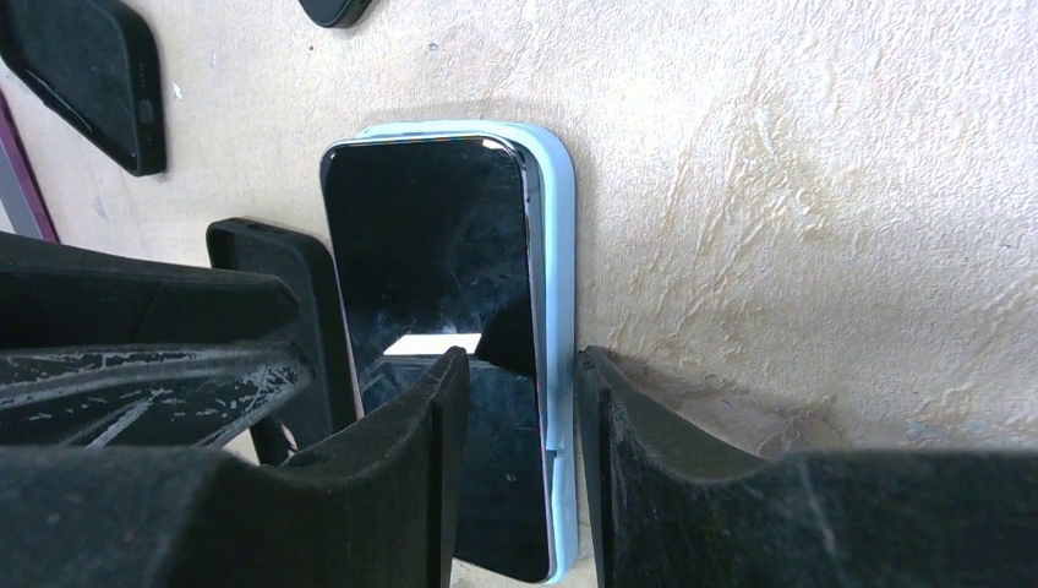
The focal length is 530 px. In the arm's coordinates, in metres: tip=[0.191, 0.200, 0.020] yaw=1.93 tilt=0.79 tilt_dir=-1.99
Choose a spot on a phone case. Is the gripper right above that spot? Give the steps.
Phone case: at (77, 43)
Spot straight below the gripper: (523, 357)
Error right in the picture ≈ -0.266 m
Error up in the picture ≈ 0.093 m
Picture right, in the arm's axes = (cos(yaw), sin(yaw)) = (cos(1.93), sin(1.93)) = (-0.352, 0.936)
Picture up, in the arm's axes = (-sin(yaw), cos(yaw)) = (-0.936, -0.352)
Move = error right × picture right + error up × picture up = -0.266 × (-0.352, 0.936) + 0.093 × (-0.936, -0.352) = (0.007, -0.282) m
Goal = tip + move = (0.191, 0.200) + (0.007, -0.282) = (0.198, -0.082) m
Length of the move = √(0.007² + (-0.282)²) = 0.282 m
Lined up (within 0.02 m)? 0.282 ≥ 0.02, so no
